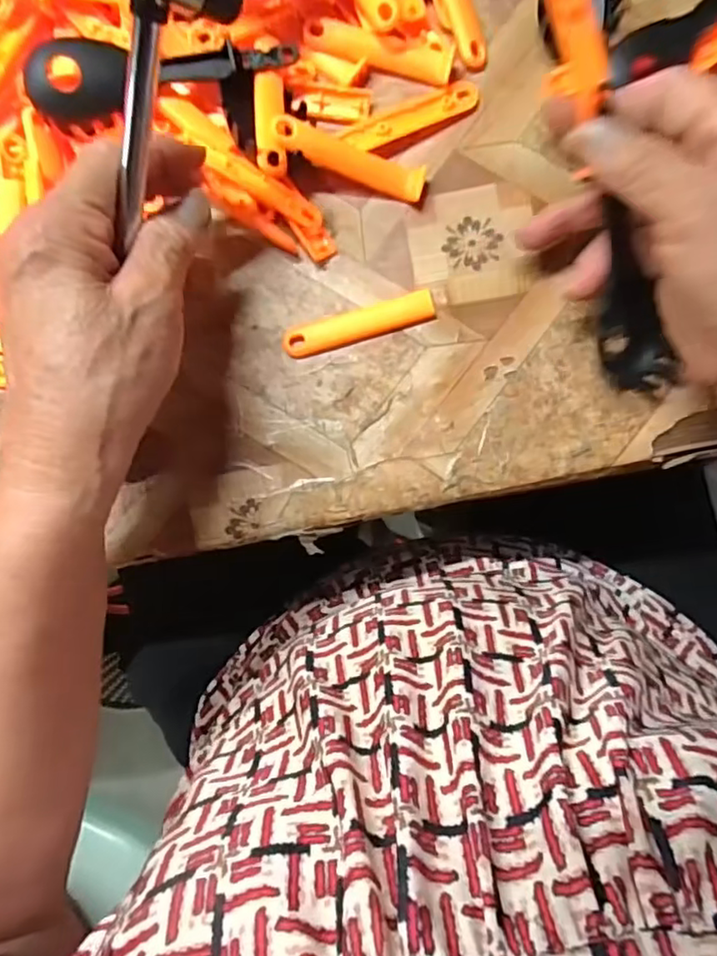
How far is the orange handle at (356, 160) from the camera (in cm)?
28.7
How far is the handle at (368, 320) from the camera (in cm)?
29.7
